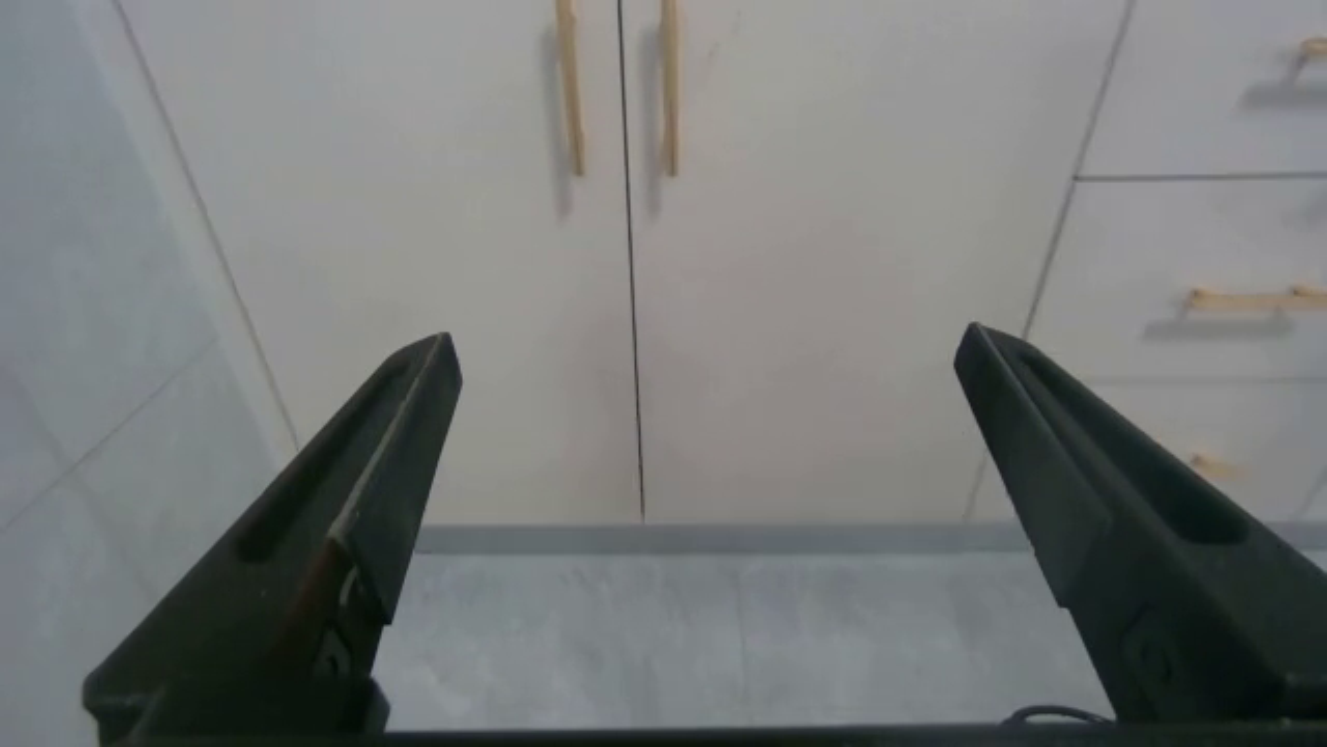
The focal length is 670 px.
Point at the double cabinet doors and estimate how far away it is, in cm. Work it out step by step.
Position in the image: (832, 270)
Edge pixels: (229, 262), (1041, 262)
Apparent size = 1041 - 229 = 812 px
Actual size: about 78.3 cm
Distance from the camera = focal length * actual size / apparent size = 670 * 78.3 / 812 = 64.6 cm
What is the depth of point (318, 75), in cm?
54.5
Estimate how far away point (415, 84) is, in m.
0.55
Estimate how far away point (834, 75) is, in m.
0.55
